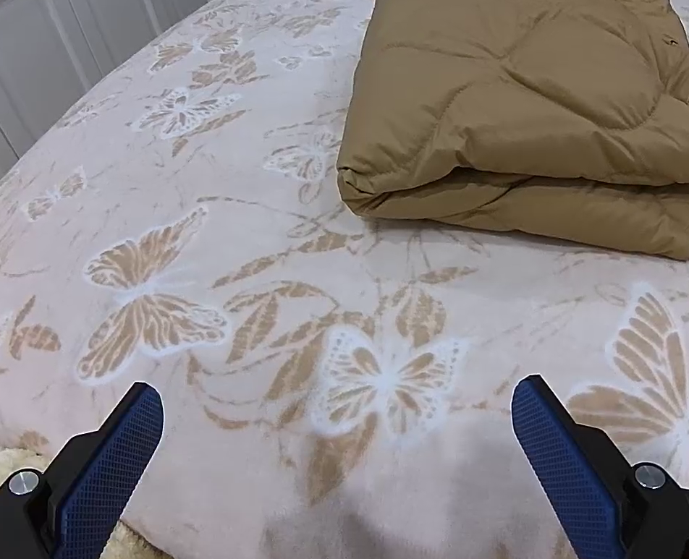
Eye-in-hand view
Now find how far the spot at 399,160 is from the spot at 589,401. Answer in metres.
0.150 metres.

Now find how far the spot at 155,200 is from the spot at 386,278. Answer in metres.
0.194 metres.

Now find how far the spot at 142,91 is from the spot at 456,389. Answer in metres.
0.500 metres.

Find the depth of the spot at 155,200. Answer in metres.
0.319 metres.

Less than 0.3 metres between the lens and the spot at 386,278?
Yes.

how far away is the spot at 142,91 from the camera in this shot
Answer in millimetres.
480 millimetres.

